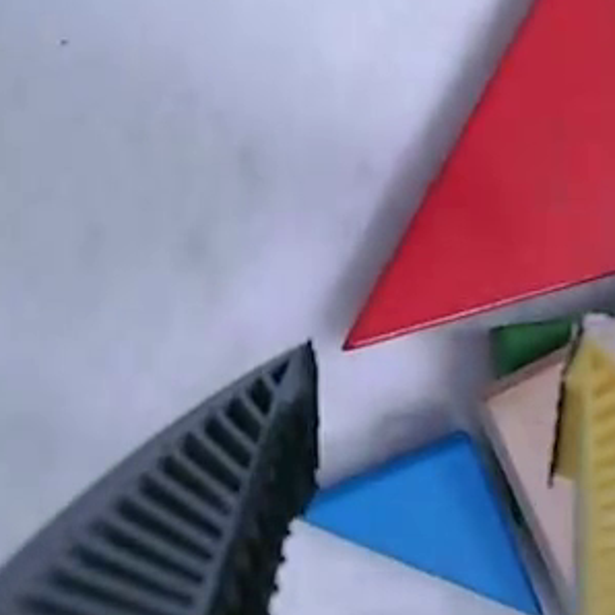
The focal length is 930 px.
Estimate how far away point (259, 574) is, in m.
0.097
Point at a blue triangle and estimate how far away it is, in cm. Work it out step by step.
Location: (434, 514)
Endpoints: (420, 570), (474, 440)
Size in pixels = √((474 - 420)² + (570 - 440)²) = 141 px
Real size ≈ 2.3 cm
Depth = focal length · real size / size in pixels = 930 · 2.3 / 141 = 15.2 cm
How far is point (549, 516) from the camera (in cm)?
15.3
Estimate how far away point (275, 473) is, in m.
0.105
